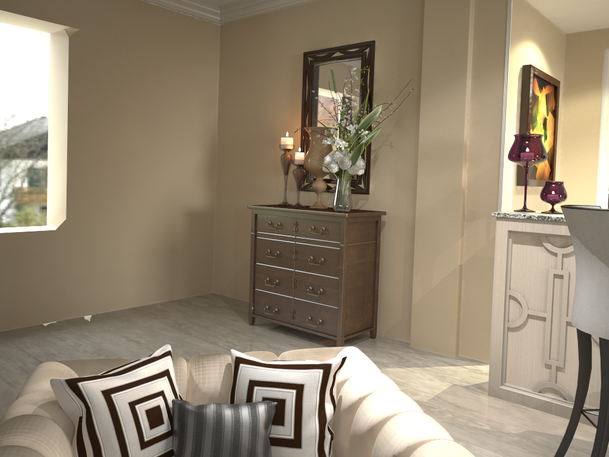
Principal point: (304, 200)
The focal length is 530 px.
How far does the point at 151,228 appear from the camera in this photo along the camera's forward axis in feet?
13.2

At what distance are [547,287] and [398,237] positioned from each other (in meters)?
1.09

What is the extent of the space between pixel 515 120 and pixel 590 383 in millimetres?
1450

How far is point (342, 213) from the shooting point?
9.89 feet

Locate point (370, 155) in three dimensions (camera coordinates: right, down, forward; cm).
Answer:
(43, -29, 341)

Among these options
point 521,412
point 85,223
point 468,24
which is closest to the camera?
point 521,412

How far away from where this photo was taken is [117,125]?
3751 millimetres

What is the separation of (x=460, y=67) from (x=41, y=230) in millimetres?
2777

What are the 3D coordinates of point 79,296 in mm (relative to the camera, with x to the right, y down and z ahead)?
(-1539, 659, 3601)

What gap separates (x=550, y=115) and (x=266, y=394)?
2.92m

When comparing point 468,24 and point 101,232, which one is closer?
point 468,24

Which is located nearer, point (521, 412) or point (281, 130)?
point (521, 412)

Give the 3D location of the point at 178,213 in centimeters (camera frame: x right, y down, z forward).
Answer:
(-100, 10, 418)

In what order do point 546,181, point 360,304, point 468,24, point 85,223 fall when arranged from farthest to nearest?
point 85,223 > point 360,304 > point 468,24 > point 546,181

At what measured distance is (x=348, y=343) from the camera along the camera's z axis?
3237mm

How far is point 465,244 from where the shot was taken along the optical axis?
3.03m

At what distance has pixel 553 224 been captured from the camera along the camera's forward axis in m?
2.31

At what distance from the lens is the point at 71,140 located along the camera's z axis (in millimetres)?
3506

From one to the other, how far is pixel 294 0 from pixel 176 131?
133 cm

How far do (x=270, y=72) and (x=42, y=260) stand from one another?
208 centimetres

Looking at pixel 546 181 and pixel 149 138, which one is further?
pixel 149 138

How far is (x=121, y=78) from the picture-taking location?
148 inches

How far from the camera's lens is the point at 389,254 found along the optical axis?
336cm
